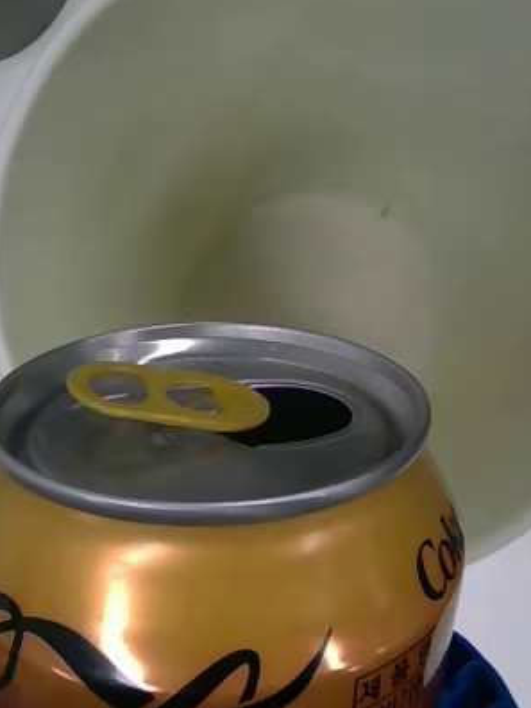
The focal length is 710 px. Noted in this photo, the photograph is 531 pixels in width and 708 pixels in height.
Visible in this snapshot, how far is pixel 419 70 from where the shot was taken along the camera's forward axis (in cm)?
27.8

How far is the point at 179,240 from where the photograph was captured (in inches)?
14.66

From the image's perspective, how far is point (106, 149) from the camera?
27.5 centimetres

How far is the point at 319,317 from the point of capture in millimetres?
417

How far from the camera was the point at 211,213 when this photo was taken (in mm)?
386

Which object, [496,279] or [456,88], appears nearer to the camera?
[456,88]

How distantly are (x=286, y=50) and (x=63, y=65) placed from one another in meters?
0.093

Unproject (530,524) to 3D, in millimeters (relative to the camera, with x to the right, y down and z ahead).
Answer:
(75, 49, 203)

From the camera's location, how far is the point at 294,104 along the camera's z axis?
31.7 centimetres

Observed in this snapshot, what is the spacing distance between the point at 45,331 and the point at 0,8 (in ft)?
0.872

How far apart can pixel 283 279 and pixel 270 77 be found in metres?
0.143

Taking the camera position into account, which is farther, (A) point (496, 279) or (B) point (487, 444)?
(A) point (496, 279)

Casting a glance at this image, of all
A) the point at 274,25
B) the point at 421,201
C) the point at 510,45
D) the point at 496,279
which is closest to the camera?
the point at 510,45

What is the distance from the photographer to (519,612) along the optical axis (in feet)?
1.397

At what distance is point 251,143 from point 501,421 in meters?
0.175

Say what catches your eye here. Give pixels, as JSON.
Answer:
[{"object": "can", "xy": [206, 624]}]

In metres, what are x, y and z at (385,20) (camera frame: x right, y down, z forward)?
(0.042, -0.117, 0.257)

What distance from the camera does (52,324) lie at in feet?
0.834
